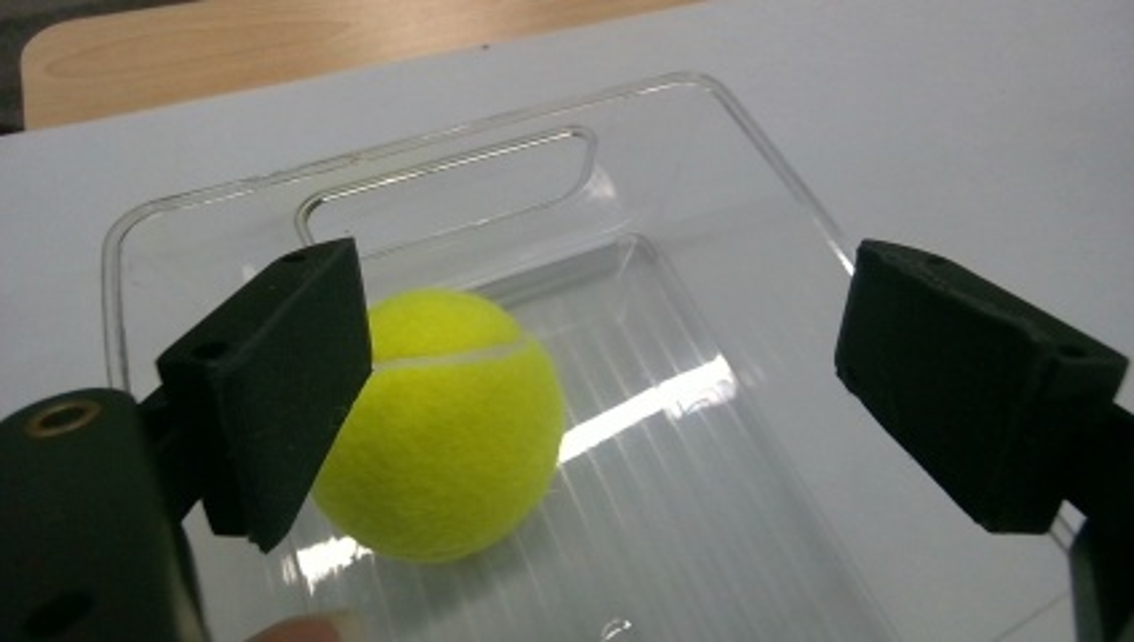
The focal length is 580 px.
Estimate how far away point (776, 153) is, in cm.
26.2
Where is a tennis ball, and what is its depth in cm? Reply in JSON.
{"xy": [439, 466], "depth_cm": 13.0}
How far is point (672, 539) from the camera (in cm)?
17.5
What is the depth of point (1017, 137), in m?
0.288
